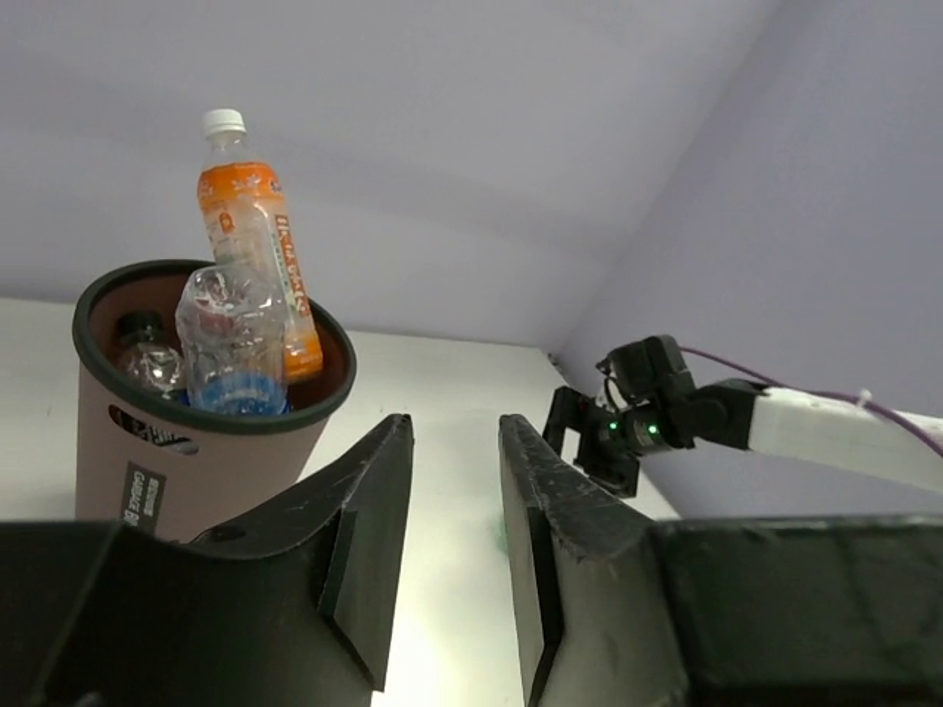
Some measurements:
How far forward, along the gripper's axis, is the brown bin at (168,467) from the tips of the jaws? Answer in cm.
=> 10.1 centimeters
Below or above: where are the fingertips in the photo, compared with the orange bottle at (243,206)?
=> below
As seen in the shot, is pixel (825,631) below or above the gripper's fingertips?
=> below
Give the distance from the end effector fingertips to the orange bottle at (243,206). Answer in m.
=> 0.356 meters
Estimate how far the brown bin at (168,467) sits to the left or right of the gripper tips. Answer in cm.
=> left by 19.4 centimeters
